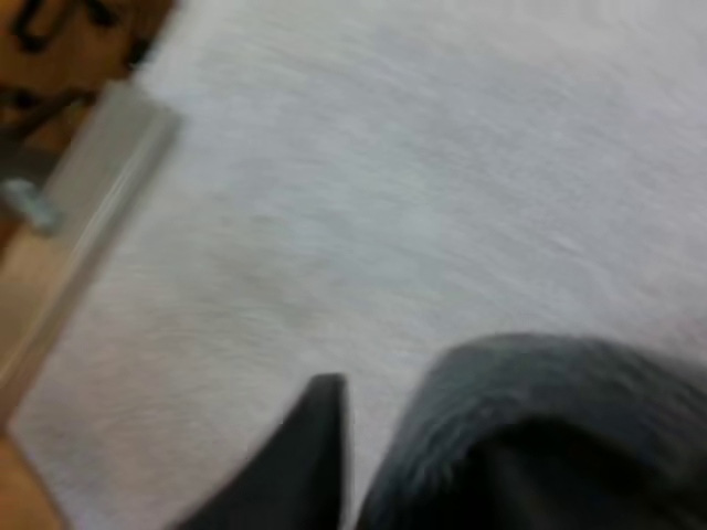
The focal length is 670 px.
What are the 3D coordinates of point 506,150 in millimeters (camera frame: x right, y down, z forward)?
(72, -62, 335)

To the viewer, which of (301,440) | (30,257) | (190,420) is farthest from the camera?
(30,257)

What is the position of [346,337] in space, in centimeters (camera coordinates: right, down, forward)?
(-0.8, 3.2, 35.0)

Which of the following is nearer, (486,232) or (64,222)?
(486,232)

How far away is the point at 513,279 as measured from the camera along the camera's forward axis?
1.030ft

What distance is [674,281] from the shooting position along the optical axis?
28.0cm

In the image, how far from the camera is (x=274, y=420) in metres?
0.36

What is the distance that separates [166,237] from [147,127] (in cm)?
8.5

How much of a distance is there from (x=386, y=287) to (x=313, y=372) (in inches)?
2.33

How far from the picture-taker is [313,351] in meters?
0.36

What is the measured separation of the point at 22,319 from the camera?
1.573 feet

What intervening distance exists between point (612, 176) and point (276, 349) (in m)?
0.19

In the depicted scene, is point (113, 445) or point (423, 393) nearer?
point (423, 393)

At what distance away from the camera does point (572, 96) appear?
325mm

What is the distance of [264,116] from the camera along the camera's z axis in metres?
0.43

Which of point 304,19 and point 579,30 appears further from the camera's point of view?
point 304,19

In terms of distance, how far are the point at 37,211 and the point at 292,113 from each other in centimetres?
21.0

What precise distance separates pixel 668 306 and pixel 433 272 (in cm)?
10.8

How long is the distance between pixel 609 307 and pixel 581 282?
0.02 m

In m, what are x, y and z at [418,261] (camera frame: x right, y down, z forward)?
(0.029, -0.007, 0.342)

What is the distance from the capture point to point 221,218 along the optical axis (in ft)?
1.38

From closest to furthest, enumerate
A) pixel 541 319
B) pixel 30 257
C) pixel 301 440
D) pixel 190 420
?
pixel 301 440 → pixel 541 319 → pixel 190 420 → pixel 30 257

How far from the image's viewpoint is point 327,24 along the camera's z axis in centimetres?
42.2
